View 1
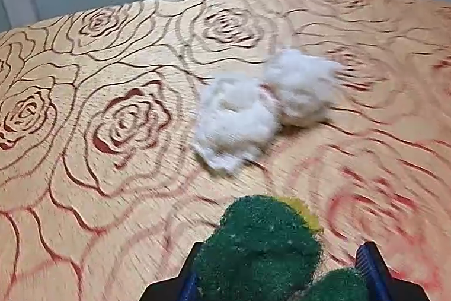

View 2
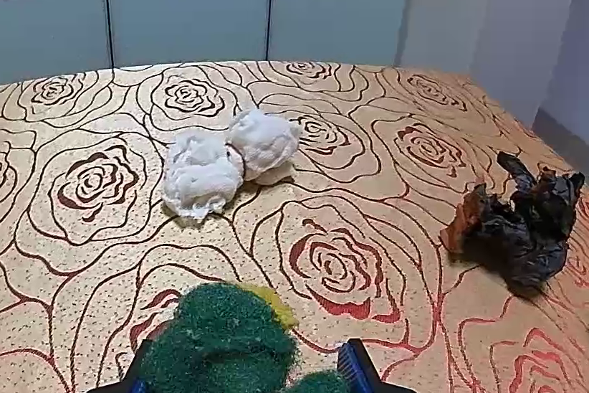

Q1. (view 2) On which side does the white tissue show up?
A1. left

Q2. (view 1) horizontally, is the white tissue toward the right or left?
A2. right

